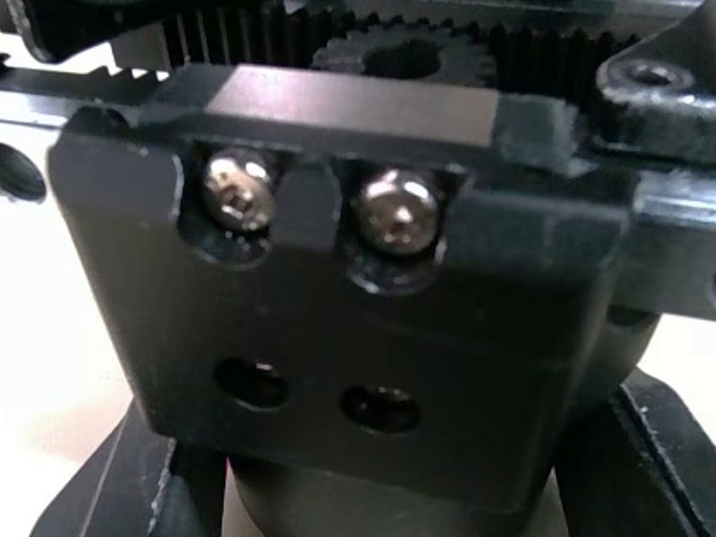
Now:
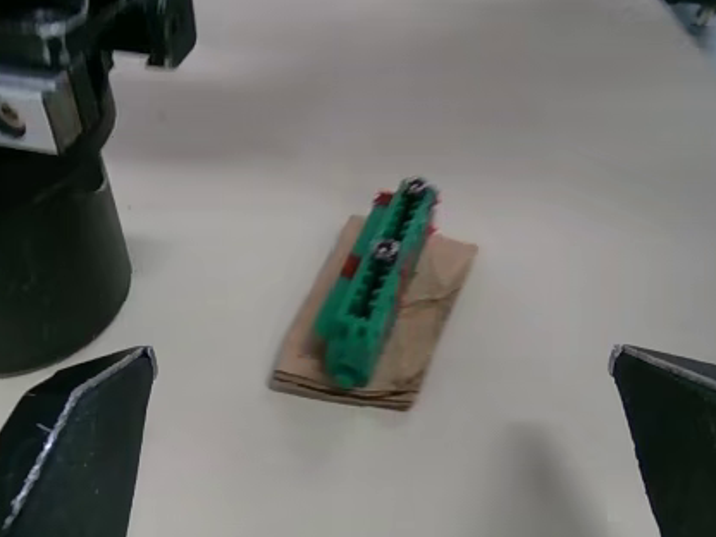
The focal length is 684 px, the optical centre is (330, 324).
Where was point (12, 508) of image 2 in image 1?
on the gripper
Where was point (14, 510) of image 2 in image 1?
on the gripper
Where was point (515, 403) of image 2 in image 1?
out of view
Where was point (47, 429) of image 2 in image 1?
on the gripper
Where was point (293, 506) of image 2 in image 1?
out of view
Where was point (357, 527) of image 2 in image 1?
out of view
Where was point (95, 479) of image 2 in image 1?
on the gripper
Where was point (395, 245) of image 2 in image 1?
out of view
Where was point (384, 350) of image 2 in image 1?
out of view
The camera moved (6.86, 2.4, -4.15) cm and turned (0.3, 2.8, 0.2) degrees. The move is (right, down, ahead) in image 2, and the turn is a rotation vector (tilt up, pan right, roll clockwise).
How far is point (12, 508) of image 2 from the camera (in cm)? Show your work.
In image 1: it moves with the camera, so can't triangulate
Estimated depth ≈ 6.2 cm
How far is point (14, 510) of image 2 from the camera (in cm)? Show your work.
In image 1: it moves with the camera, so can't triangulate
Estimated depth ≈ 6.2 cm
